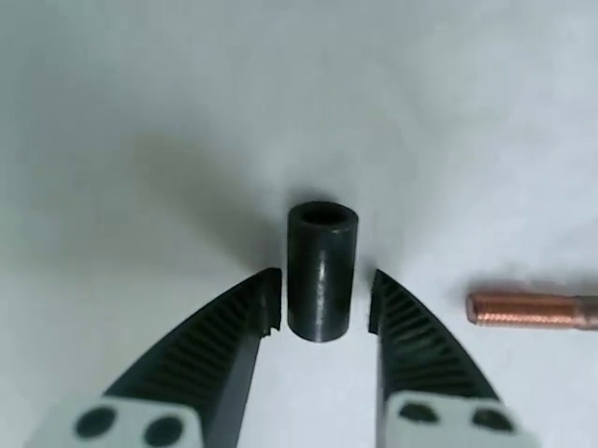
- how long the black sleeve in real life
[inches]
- approximately 1.6in
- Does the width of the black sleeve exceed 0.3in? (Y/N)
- Y
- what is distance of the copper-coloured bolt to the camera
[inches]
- approximately 4.7in
